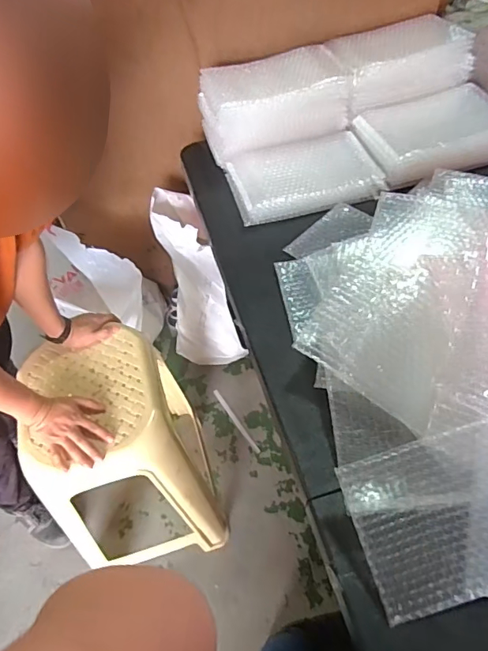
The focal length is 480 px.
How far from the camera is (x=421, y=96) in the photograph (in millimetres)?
1083

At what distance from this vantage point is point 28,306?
0.877 meters

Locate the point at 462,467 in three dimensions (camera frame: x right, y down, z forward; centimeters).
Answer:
(26.5, 17.2, 58.0)

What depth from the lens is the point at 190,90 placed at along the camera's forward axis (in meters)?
1.195

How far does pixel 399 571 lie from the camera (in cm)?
56.5

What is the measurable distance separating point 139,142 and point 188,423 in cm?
86.1

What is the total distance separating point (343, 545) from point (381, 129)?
2.803 ft

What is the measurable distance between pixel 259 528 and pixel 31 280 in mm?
929

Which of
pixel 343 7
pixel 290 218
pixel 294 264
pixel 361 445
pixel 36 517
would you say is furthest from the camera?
pixel 36 517

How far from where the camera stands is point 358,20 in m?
1.134

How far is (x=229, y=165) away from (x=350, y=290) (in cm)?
47.3

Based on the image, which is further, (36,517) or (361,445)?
(36,517)

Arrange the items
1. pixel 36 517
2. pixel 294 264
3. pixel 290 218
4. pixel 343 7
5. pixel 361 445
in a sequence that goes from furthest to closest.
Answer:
pixel 36 517 > pixel 343 7 > pixel 290 218 > pixel 294 264 > pixel 361 445

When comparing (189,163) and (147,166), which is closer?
(189,163)

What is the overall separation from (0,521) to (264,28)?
1537 mm

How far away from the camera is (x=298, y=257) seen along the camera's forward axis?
2.975 ft

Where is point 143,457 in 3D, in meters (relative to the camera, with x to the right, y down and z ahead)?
(-0.190, 0.249, 0.899)

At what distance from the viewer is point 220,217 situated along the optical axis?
1.022 meters

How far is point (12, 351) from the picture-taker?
1251 millimetres

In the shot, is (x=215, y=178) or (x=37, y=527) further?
(x=37, y=527)

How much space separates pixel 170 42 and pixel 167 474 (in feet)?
3.148

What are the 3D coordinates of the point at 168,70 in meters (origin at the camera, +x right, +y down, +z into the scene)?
(-0.183, -0.618, 1.158)

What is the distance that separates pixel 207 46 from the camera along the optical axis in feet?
3.629
